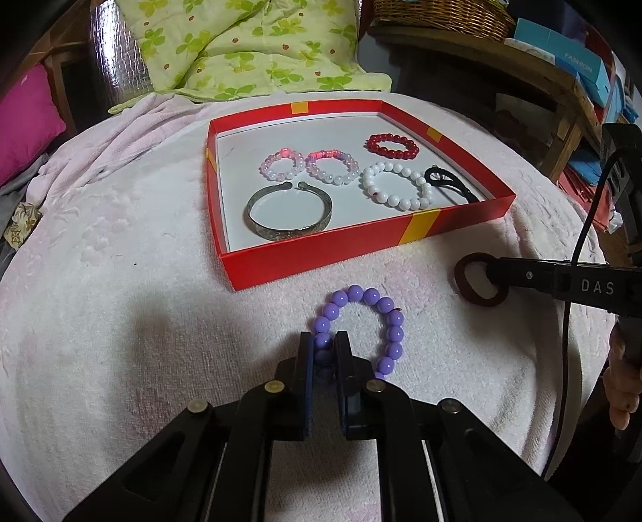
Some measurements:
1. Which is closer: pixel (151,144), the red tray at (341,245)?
red tray at (341,245)
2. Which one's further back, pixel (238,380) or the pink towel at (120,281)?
pink towel at (120,281)
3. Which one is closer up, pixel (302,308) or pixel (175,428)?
pixel (175,428)
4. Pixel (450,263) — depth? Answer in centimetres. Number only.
16.0
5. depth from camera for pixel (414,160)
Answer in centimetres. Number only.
24.1
